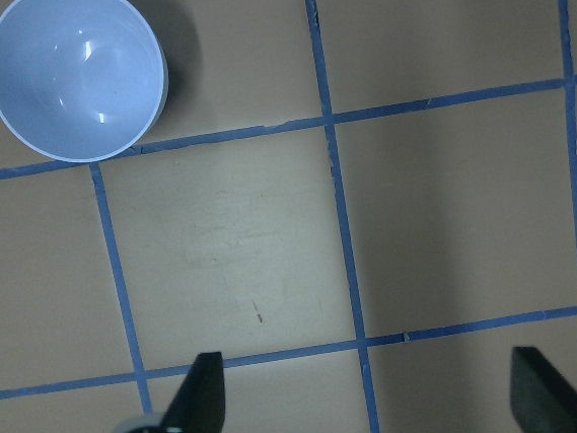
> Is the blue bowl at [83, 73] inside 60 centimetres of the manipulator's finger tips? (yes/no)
yes
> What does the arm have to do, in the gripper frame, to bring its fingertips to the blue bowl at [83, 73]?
left 24.9 centimetres, up 13.7 centimetres, forward 30.6 centimetres
